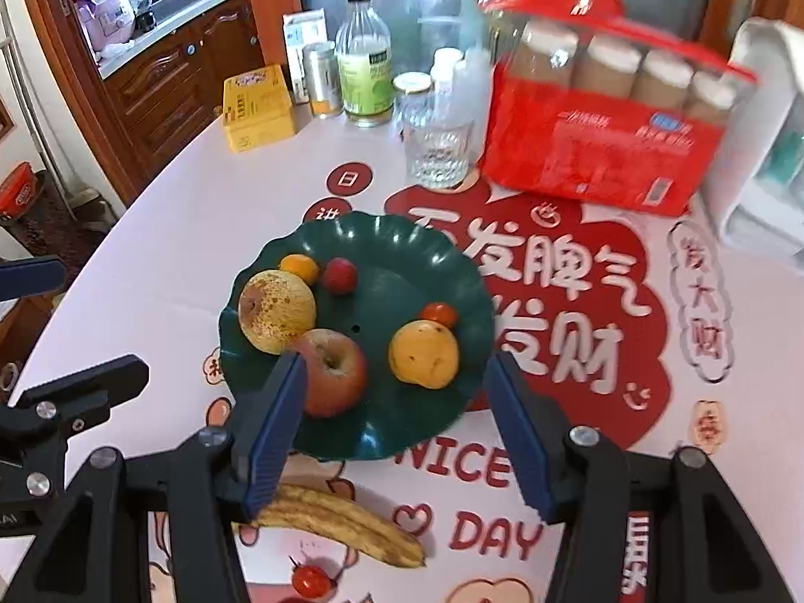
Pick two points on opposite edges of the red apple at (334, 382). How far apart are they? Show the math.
Actual span ≈ 6.4 cm
Endpoints: (322, 328), (341, 413)
Span in pixels = √((341 − 322)² + (413 − 328)²) = 87 px
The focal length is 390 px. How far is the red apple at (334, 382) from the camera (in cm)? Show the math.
Depth = focal length × actual span ÷ span in pixels = 390 × 6.4 ÷ 87 = 28.7 cm
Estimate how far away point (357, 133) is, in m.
0.538
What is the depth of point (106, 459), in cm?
6.1
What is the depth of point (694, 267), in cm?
37.4
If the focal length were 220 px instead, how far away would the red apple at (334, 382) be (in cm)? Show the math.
Depth = focal length × actual span ÷ span in pixels = 220 × 6.4 ÷ 87 = 16.2 cm
